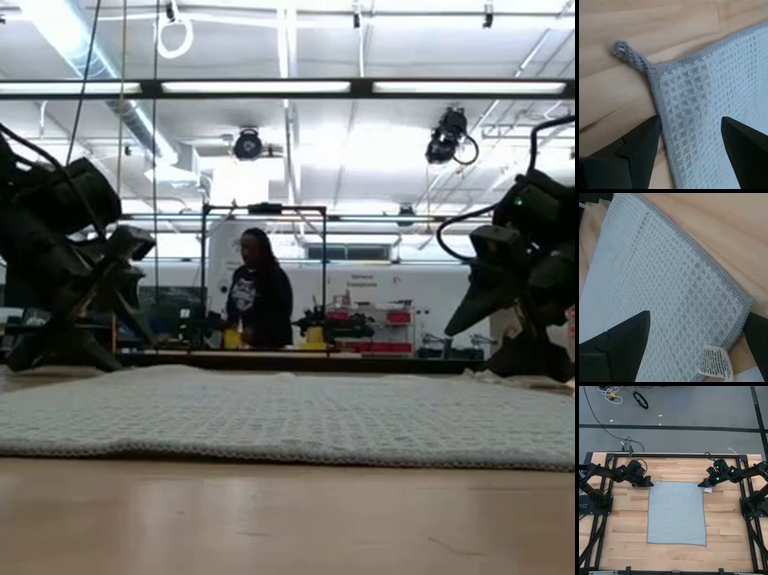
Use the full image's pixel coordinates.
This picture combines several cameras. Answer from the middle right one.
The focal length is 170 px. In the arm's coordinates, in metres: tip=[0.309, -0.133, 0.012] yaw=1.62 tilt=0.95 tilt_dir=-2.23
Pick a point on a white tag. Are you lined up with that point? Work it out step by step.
White tag: at (715, 362)
Going straight down, the gripper lands at: (720, 317)
Offset right in the image: about -0.004 m
Offset up in the image: about -0.031 m
Image right, in the arm's axes = (cos(yaw), sin(yaw)) = (cos(1.62), sin(1.62)) = (-0.049, 0.999)
Image up, in the arm's axes = (-sin(yaw), cos(yaw)) = (-0.999, -0.049)
Move = offset right * image right + offset up * image up = -0.004 * (-0.049, 0.999) + (-0.031) * (-0.999, -0.049) = (0.031, -0.002) m
Goal = tip + move = (0.309, -0.133) + (0.031, -0.002) = (0.340, -0.135) m
Length of the move = sqrt(0.031^2 + (-0.002)^2) = 0.031 m
Lined up (within 0.02 m)? 0.031 >= 0.02, so no
